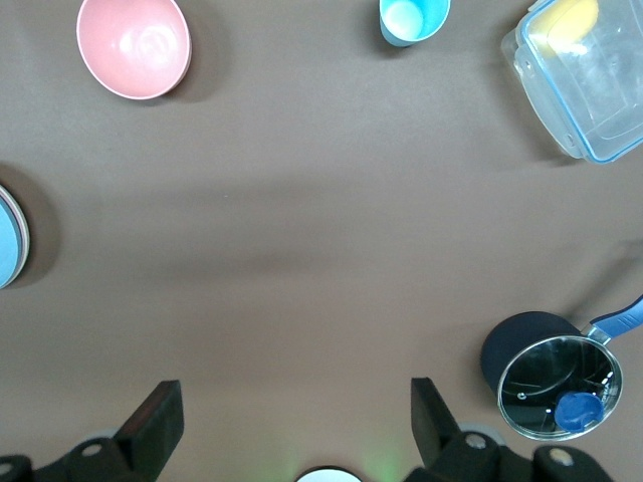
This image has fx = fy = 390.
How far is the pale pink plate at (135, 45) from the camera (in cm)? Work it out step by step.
True span ≈ 13.6 cm
Edges: (79, 49), (190, 49)
Span in pixels = 190 − 79 = 111 px
Distance = focal length × true span ÷ span in pixels = 390 × 13.6 ÷ 111 = 47.8 cm
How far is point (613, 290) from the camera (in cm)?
59.1
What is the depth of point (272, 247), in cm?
58.8
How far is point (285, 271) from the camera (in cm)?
59.7
